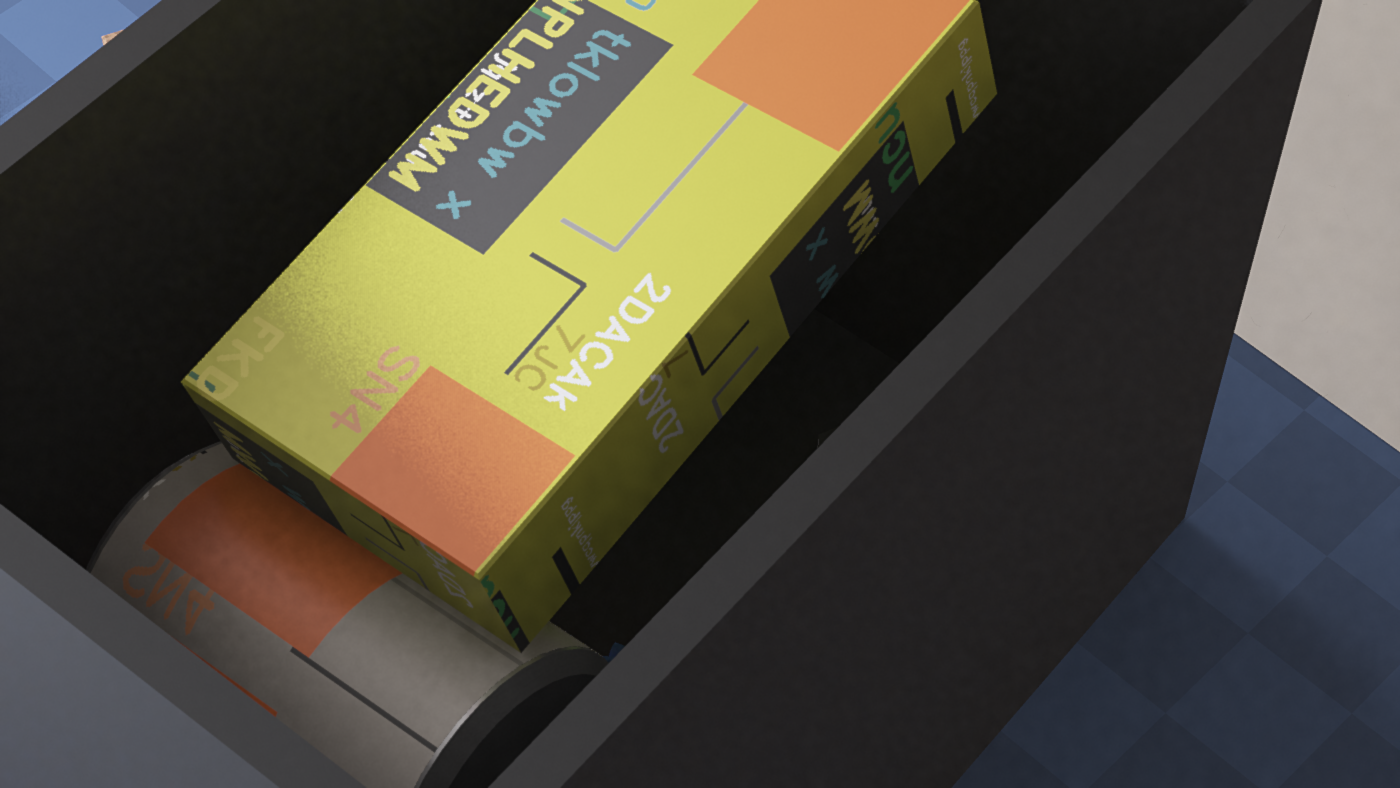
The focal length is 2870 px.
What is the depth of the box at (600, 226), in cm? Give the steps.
True span ≈ 9.6 cm
Edge pixels: (447, 96), (764, 365)
Span in the image = √((764 - 447)² + (365 - 96)²) = 416 px
Distance = focal length · true span / span in the image = 2870 · 9.6 / 416 = 66.2 cm
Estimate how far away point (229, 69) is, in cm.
66.6
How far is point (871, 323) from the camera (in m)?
0.86
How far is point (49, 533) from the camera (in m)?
0.71
